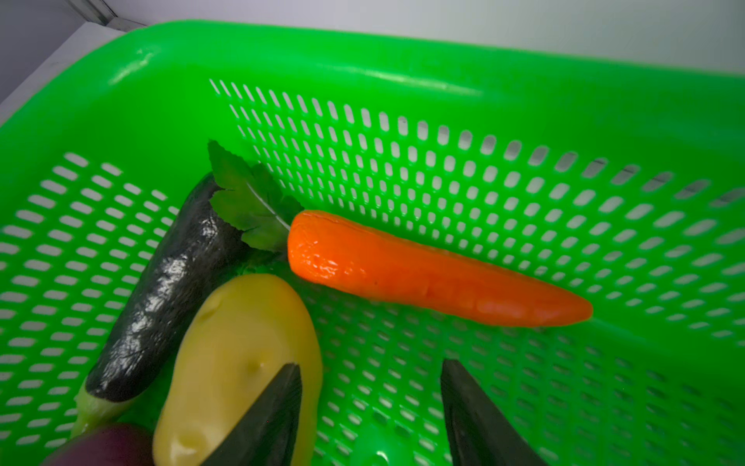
**up or down in the image to move the gripper away from the orange carrot at (x=435, y=278)? Format: JSON**
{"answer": "down"}

**To end up at the yellow potato at (x=238, y=346), should the orange carrot at (x=435, y=278) be nudged left or right? Format: JSON**
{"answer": "left"}

**Please indicate whether the robot's gripper is to the left or right of the dark eggplant at (x=169, y=290) in the image. Format: JSON**
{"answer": "right"}

**Does 26 mm of forward motion overshoot the yellow potato at (x=238, y=346), in terms of where the gripper's fingertips end up? Format: JSON**
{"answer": true}

